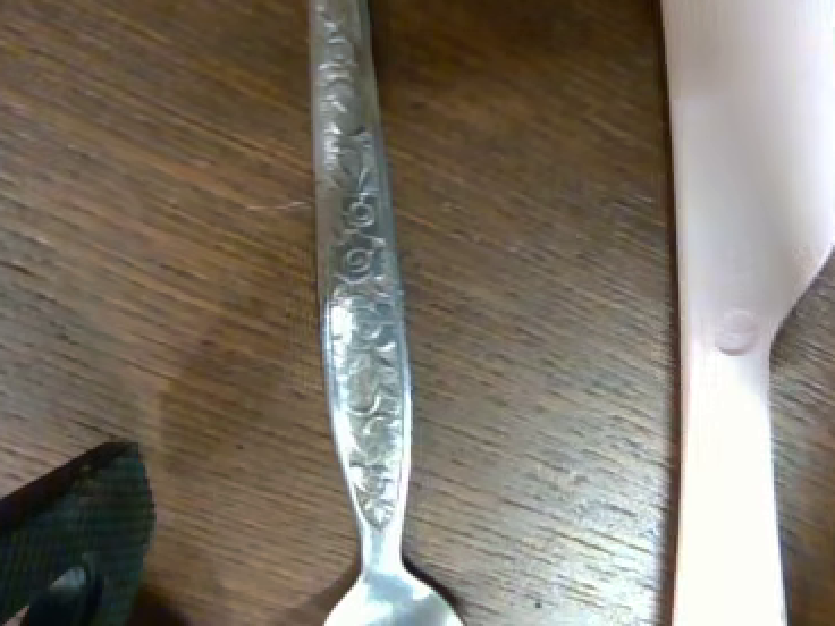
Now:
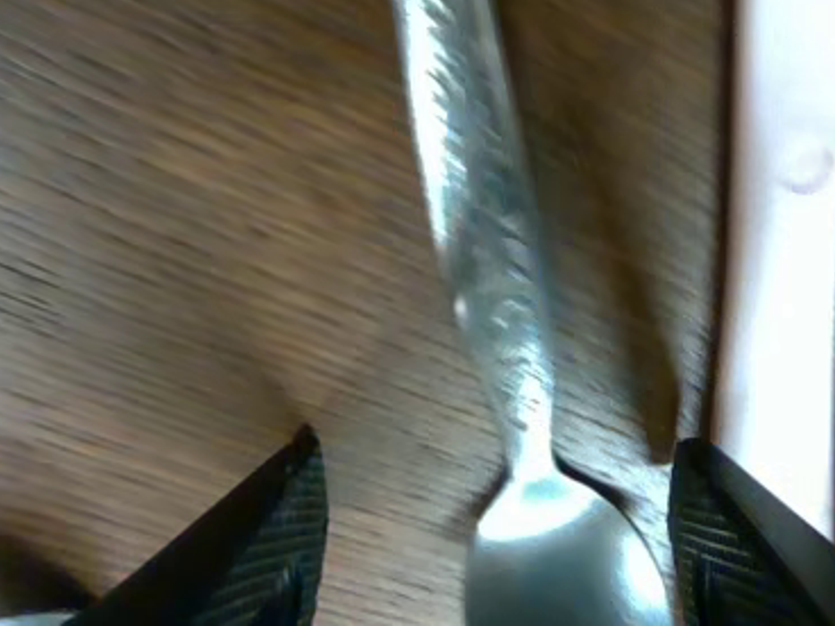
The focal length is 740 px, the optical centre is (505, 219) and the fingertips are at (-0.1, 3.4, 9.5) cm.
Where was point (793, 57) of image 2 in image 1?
[721, 252]
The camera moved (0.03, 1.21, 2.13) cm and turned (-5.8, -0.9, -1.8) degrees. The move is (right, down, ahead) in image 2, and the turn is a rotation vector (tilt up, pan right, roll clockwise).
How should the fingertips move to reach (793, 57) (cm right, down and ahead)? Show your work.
Match in image 1: (721, 252)
Lens distortion: small
With the camera's turn undone = (721, 252) rotated by (5.8, 0.9, 1.8) degrees = (734, 184)
Shift in y = 184 - 57 = 127 px
Pixels from centre = 184 - 219 = -35 px
Depth = (focal length * move down - pixels from centre * move ahead) / shift = (740 * 1.21 - (-35) * 2.13) / 127 = (895.4 - (-74.55)) / 127 = 969.95 / 127 = 7.6 cm
Right of the camera = (x - centre x) * depth / focal length = (793 - 505) * 7.6 / 740 = 3.0 cm
Down from the camera = (y - centre y) * depth / focal length = (57 - 219) * 7.6 / 740 = -1.7 cm
Offset = (right, down, depth) - fingertips = (3.0, -1.7, 7.6) - (-0.1, 3.4, 9.5) = (3.1, -5.1, -1.9) cm
Between the fingers? no
